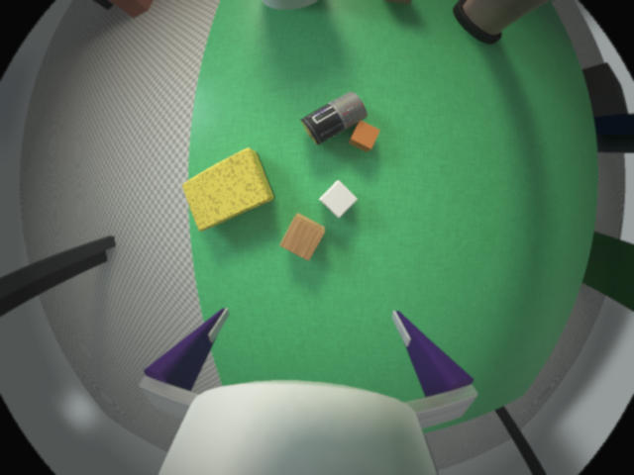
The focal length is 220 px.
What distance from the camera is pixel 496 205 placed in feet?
0.757

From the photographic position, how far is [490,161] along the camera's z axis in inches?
8.58

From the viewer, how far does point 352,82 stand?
0.675ft

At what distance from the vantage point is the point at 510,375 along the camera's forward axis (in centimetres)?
31.4

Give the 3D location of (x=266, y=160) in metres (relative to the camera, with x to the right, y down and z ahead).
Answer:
(-0.056, -0.085, 0.229)

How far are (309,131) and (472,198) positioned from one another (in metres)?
0.216

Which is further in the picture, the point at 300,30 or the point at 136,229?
the point at 136,229

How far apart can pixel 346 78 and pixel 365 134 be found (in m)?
0.081

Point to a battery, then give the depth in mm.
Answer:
[334, 118], 188 mm

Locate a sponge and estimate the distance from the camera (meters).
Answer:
[228,189], 0.207 meters

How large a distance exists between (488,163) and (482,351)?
1.084ft

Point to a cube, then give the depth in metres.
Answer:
(338,199), 0.211 metres

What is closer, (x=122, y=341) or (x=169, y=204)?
(x=169, y=204)

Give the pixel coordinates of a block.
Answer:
(302, 237)

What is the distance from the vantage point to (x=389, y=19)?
0.178 m

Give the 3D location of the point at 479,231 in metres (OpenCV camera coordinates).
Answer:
(0.220, -0.009, 0.240)

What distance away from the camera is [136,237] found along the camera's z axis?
997 mm

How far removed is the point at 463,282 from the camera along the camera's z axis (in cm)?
25.7

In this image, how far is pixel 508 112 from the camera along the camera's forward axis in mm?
197

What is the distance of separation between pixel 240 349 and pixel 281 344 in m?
0.069

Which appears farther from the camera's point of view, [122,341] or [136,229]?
[122,341]
